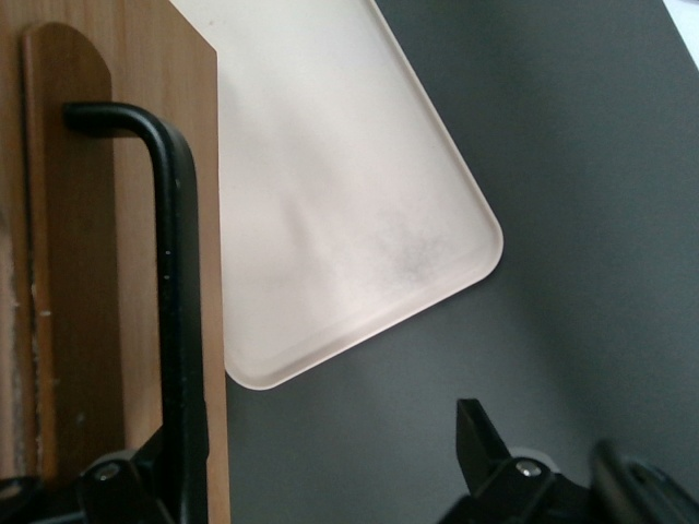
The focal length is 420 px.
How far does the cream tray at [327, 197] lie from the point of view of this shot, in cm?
Around 36.5 cm

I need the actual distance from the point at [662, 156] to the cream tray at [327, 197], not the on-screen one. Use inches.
Around 10.7 in

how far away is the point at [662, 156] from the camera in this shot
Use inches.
Around 12.9 in

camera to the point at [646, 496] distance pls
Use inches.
Around 3.4 in

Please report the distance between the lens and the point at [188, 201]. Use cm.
Around 11.0 cm

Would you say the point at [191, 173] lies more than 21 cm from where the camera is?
Nope

